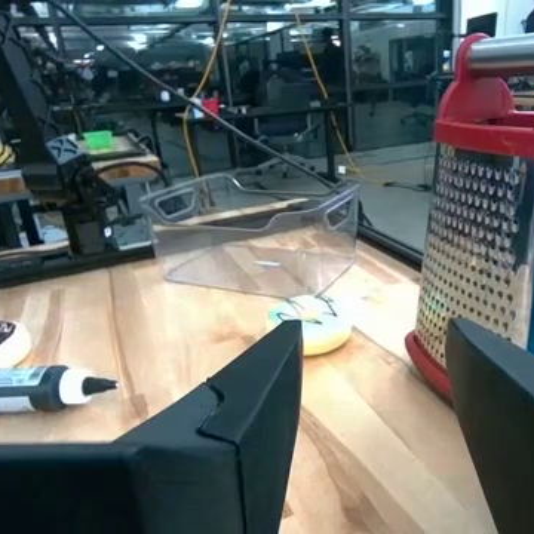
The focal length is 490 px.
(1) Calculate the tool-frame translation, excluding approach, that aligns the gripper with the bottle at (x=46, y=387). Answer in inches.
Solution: left: 9.3 inches / down: 6.3 inches
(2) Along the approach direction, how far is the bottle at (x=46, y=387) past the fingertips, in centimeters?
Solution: 21.4 centimeters
